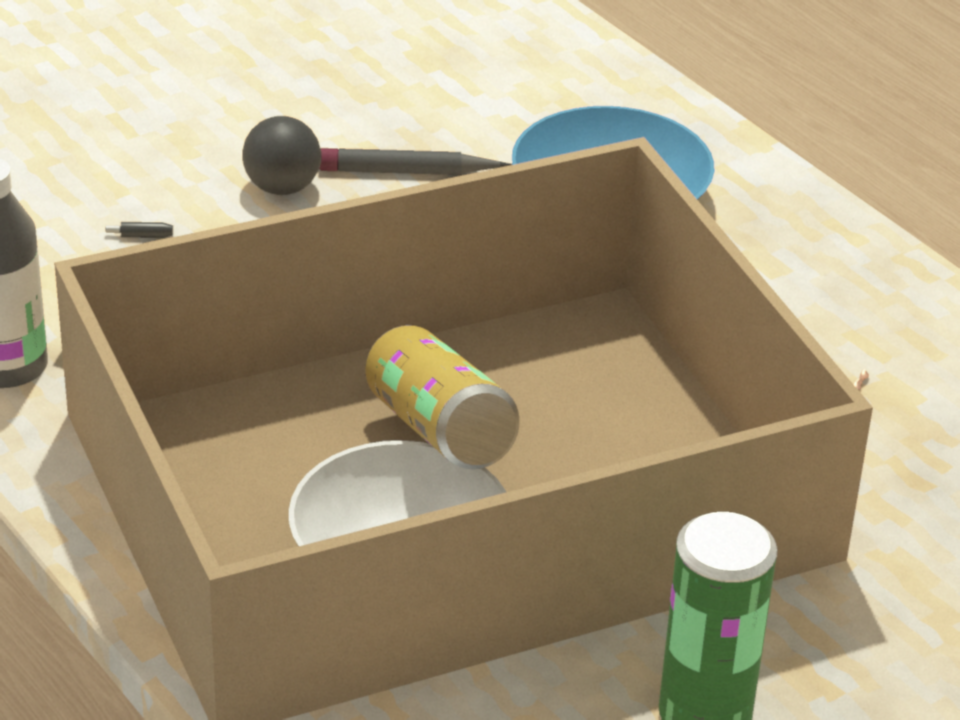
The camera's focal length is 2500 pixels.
Input: Work out how far the marker located at (404, 161) is from the plug located at (141, 229). I need it in m. Answer in a sentence.
Output: The direct distance between the marker located at (404, 161) and the plug located at (141, 229) works out to 0.20m.
Input: Work out how far the can located at (717, 618) is from point (271, 435). I need it in m. Answer in a sentence.
Output: The direct distance between the can located at (717, 618) and point (271, 435) works out to 0.38m.
Input: Work out how far point (289, 639) is from point (245, 608). I need it in m. Answer in a sentence.
Output: The direct distance between point (289, 639) and point (245, 608) works out to 0.04m.
Input: Work out how far point (569, 681) is from point (542, 211). I need it in m. Answer in a sentence.
Output: The direct distance between point (569, 681) and point (542, 211) works out to 0.36m.
Input: Work out how far point (816, 490) is from point (282, 13). I need it in m. Answer in a sentence.
Output: The direct distance between point (816, 490) and point (282, 13) works out to 0.73m.
Input: How far off is the plug located at (141, 229) from whoever took this picture? I need it in m. Answer in a sentence.
Output: The camera is separated from the plug located at (141, 229) by 1.74m.
